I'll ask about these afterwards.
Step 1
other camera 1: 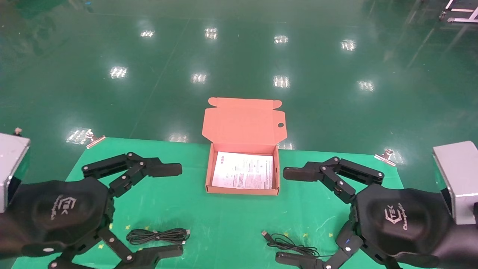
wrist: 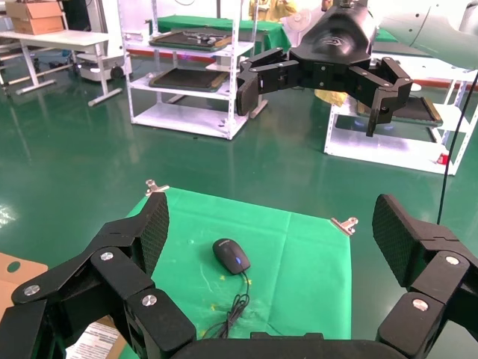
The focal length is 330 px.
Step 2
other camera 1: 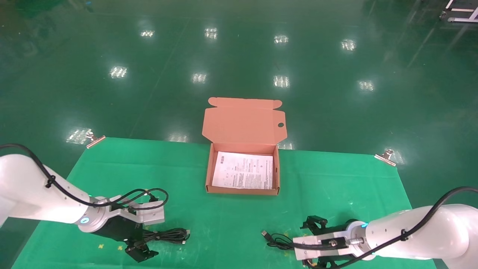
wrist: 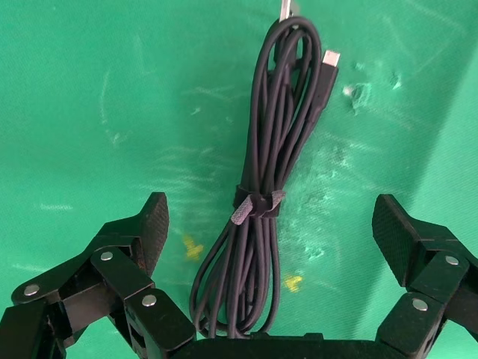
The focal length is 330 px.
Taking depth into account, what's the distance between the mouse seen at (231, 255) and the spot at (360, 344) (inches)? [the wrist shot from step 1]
It comes to 27.1 inches.
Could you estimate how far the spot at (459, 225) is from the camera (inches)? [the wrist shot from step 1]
73.3 inches from the camera.
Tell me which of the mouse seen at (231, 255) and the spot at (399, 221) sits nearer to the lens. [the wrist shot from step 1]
It's the spot at (399, 221).
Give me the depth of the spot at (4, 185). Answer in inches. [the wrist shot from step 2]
7.8 inches.
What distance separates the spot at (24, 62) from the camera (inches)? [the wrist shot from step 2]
I'd say 7.3 inches.
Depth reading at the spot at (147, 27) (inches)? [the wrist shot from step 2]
Close to 7.1 inches.
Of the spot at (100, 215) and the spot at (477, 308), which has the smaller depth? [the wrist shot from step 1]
Looks like the spot at (477, 308).
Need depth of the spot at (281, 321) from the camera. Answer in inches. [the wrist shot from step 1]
It's roughly 24.9 inches from the lens.
